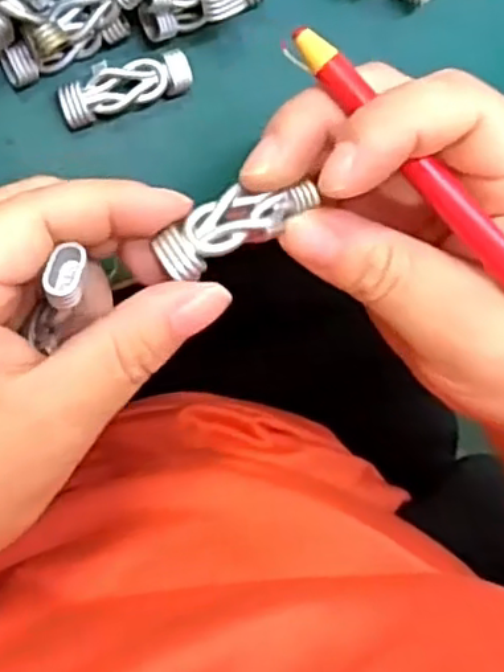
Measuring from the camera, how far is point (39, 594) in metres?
0.268

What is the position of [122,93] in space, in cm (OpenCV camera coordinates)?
(-4.3, -8.1, 25.6)

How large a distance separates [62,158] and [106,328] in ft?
0.302

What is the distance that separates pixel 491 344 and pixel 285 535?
10.6 cm

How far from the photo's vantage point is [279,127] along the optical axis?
0.679ft

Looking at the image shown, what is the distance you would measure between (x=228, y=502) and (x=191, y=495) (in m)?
0.014

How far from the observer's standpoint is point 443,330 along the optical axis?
21.5cm

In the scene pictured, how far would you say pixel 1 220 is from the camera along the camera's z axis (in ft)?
0.604

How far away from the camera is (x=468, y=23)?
29.3cm

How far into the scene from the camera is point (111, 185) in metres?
0.198

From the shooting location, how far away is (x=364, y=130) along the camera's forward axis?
190mm

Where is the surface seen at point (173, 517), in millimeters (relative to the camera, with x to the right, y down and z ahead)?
(-29, 59, 295)

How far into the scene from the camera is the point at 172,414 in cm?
35.0

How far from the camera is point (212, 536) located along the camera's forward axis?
0.288 m

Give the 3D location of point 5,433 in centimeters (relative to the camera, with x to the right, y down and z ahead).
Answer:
(-5.9, 2.2, 19.2)
